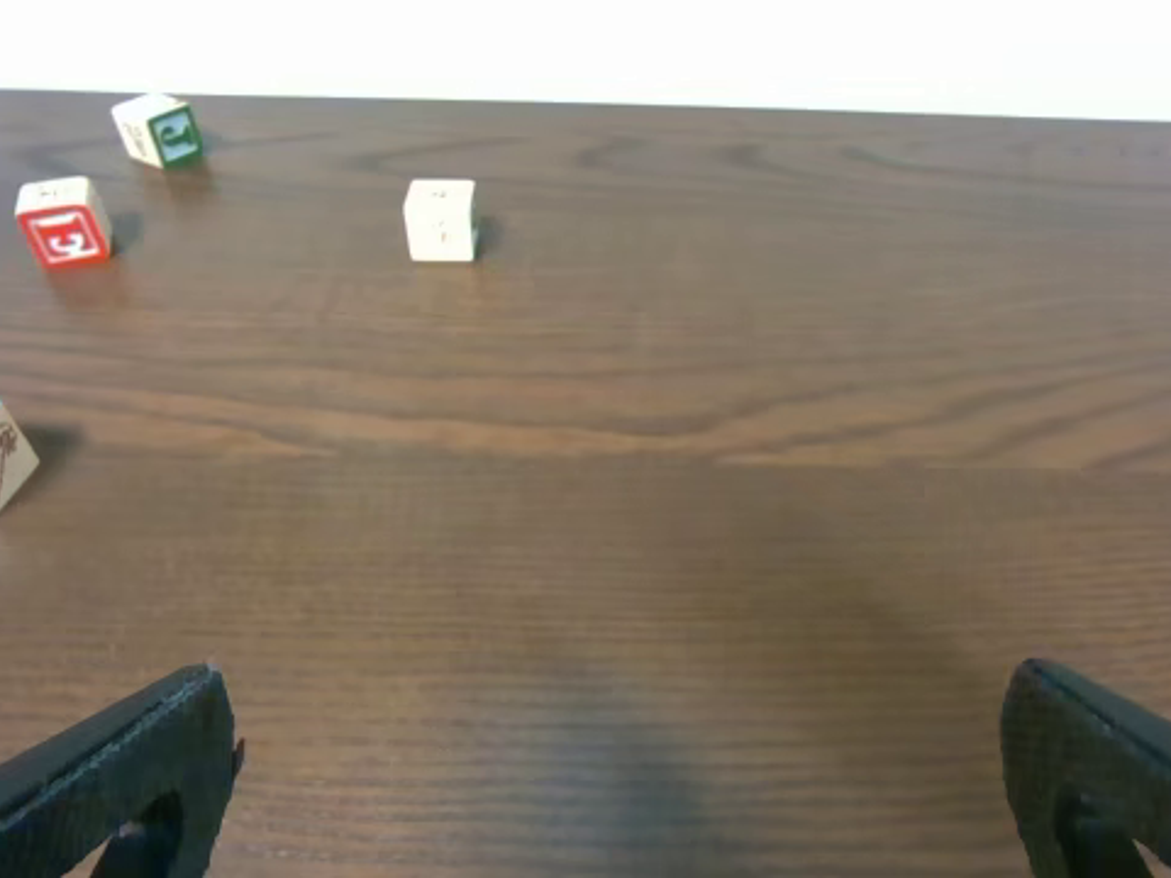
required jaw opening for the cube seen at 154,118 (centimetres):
4.3
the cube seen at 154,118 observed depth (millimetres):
444
